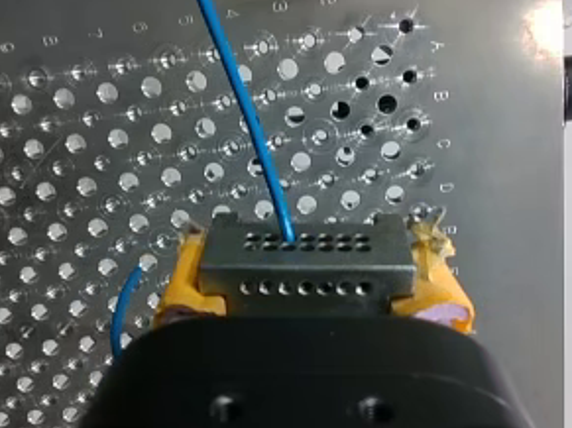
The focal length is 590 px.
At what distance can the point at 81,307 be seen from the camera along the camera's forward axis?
0.993ft

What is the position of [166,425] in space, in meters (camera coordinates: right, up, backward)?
(-0.014, -0.025, -0.071)

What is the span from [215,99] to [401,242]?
0.161 metres

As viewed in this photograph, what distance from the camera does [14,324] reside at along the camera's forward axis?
30.8cm

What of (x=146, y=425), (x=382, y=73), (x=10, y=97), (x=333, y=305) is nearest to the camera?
(x=146, y=425)

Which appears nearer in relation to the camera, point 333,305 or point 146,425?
point 146,425

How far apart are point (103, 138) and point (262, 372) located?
0.714ft

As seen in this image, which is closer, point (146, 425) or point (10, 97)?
point (146, 425)

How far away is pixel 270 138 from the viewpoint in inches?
10.44

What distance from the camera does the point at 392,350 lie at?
82 millimetres

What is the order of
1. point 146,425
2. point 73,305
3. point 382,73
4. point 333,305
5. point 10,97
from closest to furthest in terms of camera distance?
point 146,425 < point 333,305 < point 382,73 < point 10,97 < point 73,305

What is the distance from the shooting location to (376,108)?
256 millimetres

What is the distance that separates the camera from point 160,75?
0.261 metres

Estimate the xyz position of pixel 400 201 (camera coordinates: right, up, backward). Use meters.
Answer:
(0.052, 0.006, -0.267)

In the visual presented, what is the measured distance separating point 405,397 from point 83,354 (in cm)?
26.8

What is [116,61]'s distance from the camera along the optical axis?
262 mm

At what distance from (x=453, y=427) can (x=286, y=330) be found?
0.027 meters

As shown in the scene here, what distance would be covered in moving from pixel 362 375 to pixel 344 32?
19.7 centimetres

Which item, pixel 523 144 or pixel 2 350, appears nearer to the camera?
pixel 523 144

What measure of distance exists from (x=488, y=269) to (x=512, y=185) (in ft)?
0.136

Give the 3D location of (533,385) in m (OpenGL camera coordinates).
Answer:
(0.123, -0.085, -0.288)

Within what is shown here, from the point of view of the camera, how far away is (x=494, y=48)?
0.243 meters

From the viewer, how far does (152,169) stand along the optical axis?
27.5 centimetres
